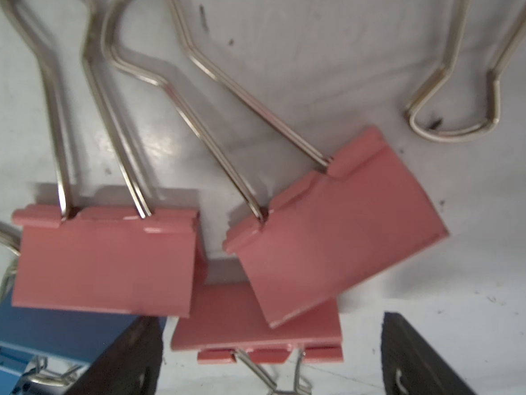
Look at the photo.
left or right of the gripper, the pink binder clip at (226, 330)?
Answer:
left
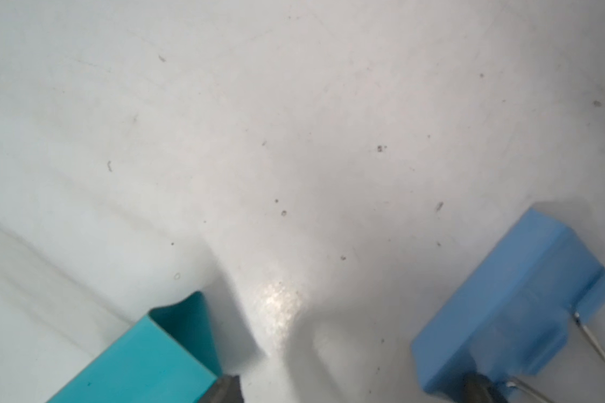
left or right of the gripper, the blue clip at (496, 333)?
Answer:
right
